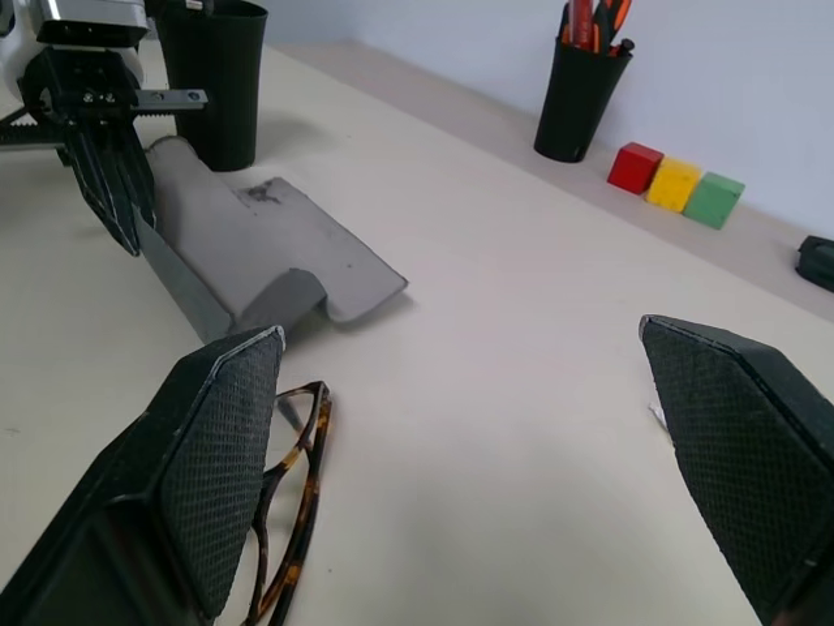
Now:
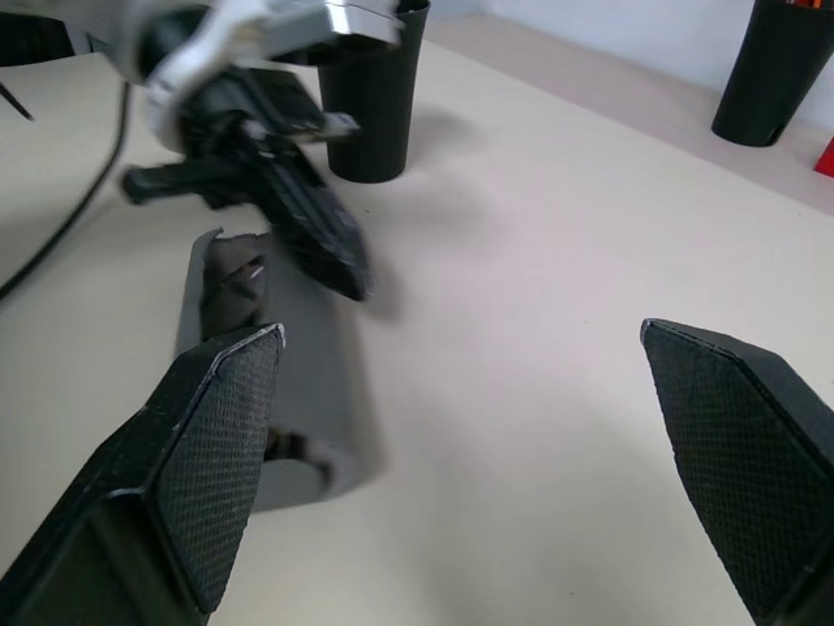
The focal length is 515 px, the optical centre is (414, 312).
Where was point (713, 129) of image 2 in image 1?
[535, 147]
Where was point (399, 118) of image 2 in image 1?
[247, 110]
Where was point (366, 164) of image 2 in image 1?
[217, 150]
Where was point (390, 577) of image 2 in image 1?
hidden
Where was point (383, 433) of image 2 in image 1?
hidden
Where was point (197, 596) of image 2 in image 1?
on the gripper
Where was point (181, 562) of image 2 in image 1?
on the gripper
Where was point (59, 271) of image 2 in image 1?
out of view
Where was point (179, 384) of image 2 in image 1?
on the gripper
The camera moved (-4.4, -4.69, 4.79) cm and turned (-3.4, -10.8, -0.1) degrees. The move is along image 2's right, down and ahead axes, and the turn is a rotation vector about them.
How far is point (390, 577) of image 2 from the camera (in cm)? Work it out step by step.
Same point in image 1: hidden, so can't triangulate
Estimated depth ~ 17.4 cm
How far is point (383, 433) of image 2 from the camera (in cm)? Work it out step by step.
Same point in image 1: hidden, so can't triangulate
Estimated depth ~ 22.0 cm
